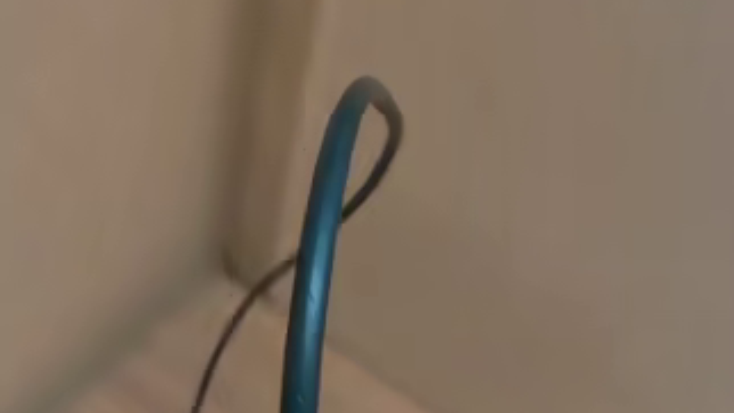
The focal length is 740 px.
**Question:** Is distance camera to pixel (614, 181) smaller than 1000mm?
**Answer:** yes

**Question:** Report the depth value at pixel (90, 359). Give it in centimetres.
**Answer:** 56.9cm

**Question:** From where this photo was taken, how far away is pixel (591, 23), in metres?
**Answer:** 0.408m

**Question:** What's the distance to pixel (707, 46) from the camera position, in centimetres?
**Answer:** 38.4cm

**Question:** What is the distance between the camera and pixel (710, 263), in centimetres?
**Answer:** 42.9cm

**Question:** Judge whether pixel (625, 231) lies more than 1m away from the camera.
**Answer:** no

